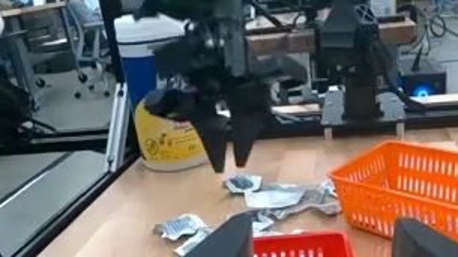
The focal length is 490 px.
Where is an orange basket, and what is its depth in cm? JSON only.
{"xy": [446, 188], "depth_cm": 54.7}
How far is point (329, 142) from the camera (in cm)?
79.6
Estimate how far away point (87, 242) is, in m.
0.56
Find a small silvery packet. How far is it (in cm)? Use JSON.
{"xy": [179, 227], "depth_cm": 56.2}
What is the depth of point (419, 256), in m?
0.09
